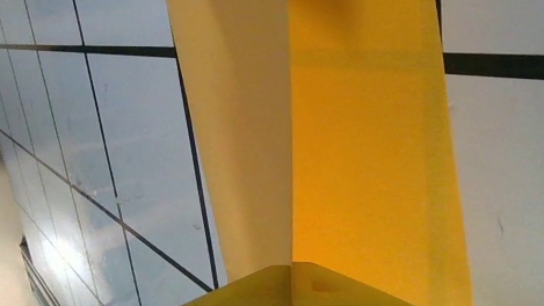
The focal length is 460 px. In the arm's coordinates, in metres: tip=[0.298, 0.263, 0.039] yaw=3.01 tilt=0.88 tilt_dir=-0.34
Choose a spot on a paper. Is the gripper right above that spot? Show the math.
Paper: pixel (367, 70)
Spot straight below the gripper: (367, 246)
Error right in the image ≈ -0.001 m
Error up in the image ≈ 0.041 m
Image right, in the arm's axes = (cos(yaw), sin(yaw)) = (cos(3.01), sin(3.01)) = (-0.991, 0.131)
Image up, in the arm's axes = (-sin(yaw), cos(yaw)) = (-0.131, -0.991)
Move = error right × image right + error up × image up = -0.001 × (-0.991, 0.131) + 0.041 × (-0.131, -0.991) = (-0.004, -0.041) m
Goal = tip + move = (0.298, 0.263) + (-0.004, -0.041) = (0.294, 0.222) m
Distance to move = √((-0.004)² + (-0.041)²) = 0.041 m
Lined up (within 0.02 m)? 0.041 ≥ 0.02, so no
